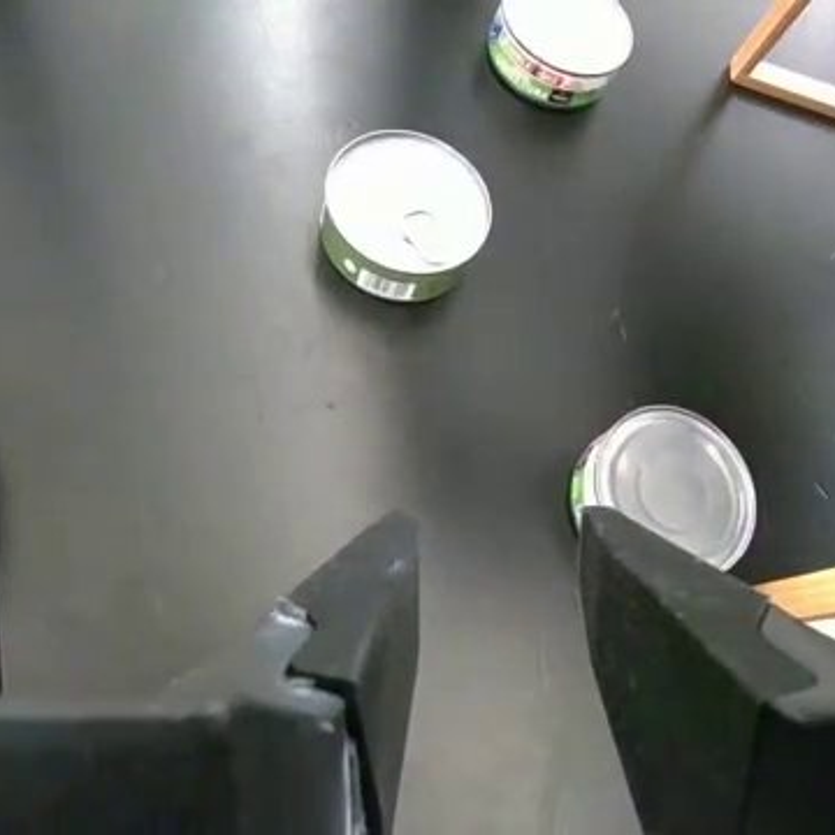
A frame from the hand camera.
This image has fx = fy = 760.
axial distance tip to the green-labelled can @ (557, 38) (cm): 40.6
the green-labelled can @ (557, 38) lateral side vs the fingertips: right
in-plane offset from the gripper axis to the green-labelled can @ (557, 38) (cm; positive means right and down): [6.2, -11.0]
